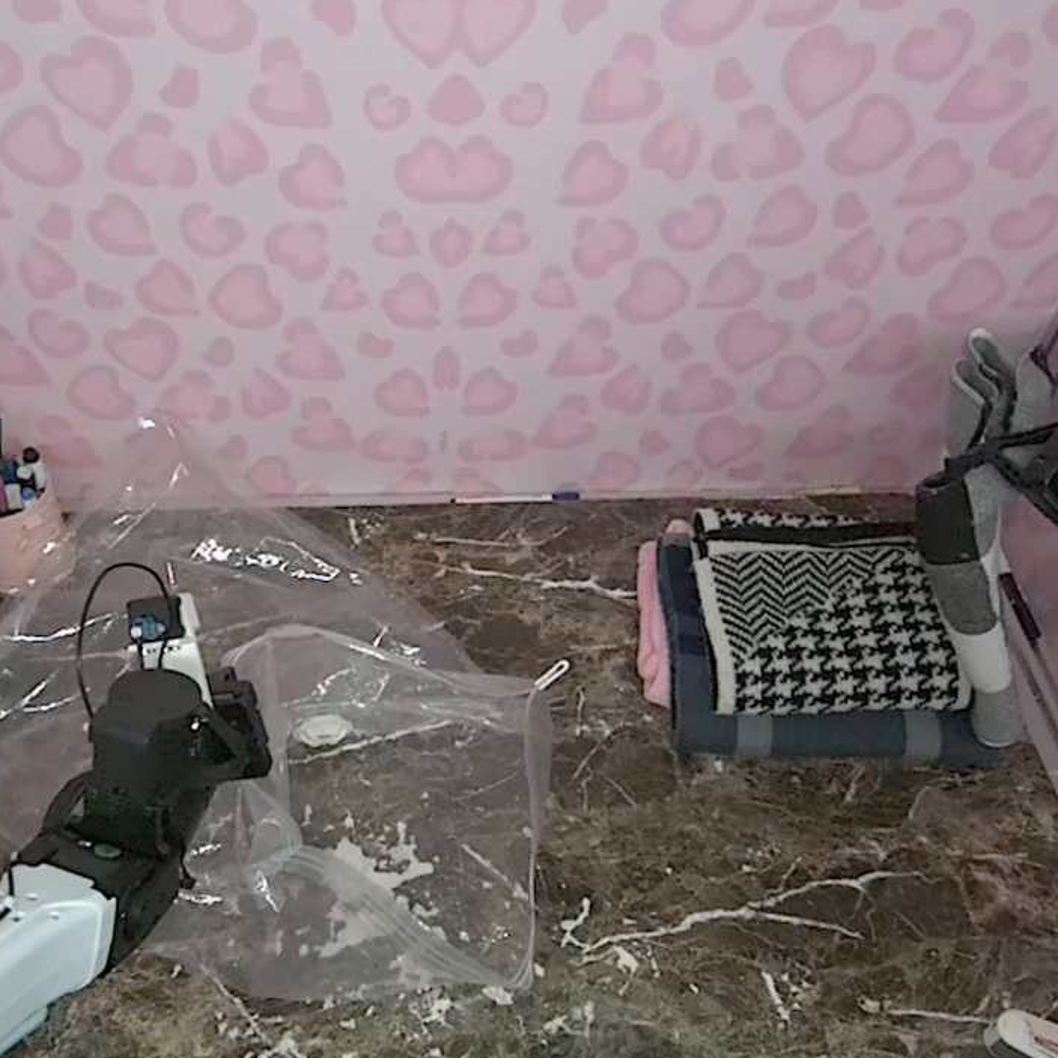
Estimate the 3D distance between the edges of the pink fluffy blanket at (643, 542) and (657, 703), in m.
0.192
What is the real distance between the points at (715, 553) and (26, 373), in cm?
70.5
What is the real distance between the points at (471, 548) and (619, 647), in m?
0.192
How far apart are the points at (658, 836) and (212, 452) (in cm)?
61.4
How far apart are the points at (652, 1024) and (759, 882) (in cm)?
16.1
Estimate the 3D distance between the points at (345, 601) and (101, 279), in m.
0.385
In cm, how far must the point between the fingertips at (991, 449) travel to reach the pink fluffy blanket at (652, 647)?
33.5
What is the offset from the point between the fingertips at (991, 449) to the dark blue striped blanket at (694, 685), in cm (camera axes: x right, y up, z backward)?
-19.2, -19.6, -14.4
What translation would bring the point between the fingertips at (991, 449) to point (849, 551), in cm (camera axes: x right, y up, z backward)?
-4.2, -7.3, -16.8
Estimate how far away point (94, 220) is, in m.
1.018
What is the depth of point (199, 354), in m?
1.130
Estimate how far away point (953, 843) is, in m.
0.972
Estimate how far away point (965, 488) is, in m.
0.827
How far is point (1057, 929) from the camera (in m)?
0.922
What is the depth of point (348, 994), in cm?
89.1
